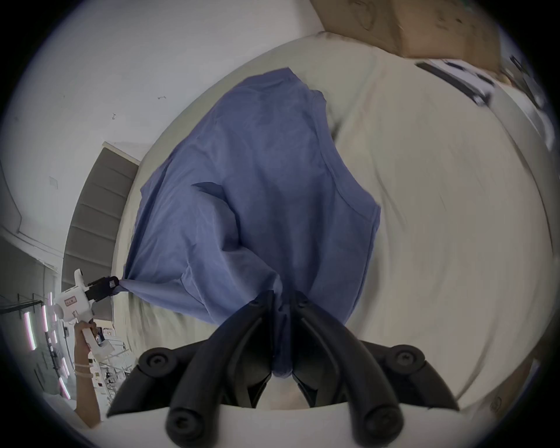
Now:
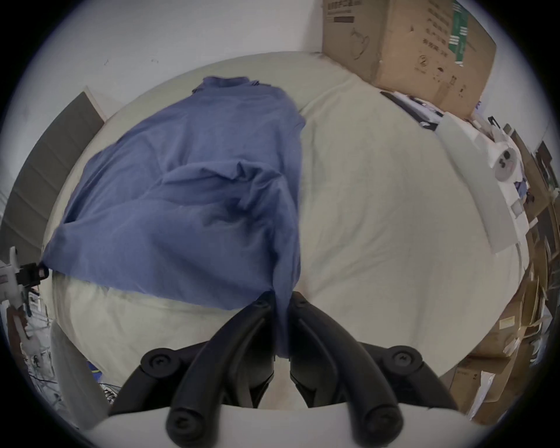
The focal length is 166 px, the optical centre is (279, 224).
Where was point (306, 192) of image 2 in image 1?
[381, 248]
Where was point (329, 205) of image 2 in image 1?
[407, 260]
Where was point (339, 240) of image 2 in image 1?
[416, 299]
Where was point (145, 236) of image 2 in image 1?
[222, 310]
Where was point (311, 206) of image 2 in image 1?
[389, 265]
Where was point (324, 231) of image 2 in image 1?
[402, 292]
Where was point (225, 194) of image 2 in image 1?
[293, 263]
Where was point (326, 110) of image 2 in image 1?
[373, 111]
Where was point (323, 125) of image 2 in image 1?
[378, 138]
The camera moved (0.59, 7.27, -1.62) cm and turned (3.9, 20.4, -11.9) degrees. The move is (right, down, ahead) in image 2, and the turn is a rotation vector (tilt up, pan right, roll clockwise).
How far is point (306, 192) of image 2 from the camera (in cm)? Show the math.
Match in image 1: (381, 248)
Lens distortion: too large to triangulate
Estimated depth: about 15.7 cm
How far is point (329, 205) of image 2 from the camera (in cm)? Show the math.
Match in image 1: (407, 260)
Lens distortion: too large to triangulate
Estimated depth: about 15.1 cm
